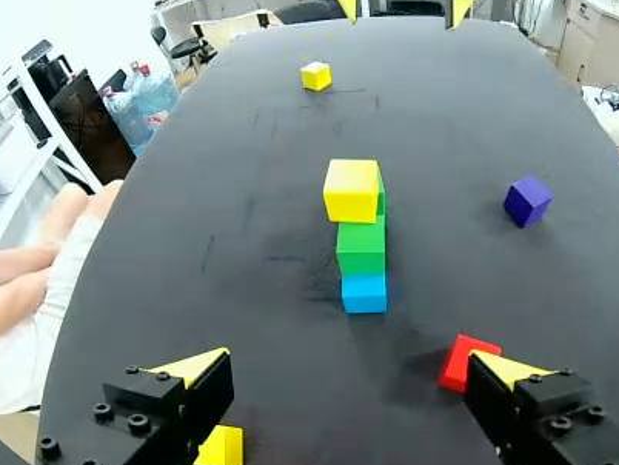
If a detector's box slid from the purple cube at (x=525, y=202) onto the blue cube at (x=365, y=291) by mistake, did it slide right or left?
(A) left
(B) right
A
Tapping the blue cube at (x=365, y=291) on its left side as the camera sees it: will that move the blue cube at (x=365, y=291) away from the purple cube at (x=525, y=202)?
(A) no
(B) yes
A
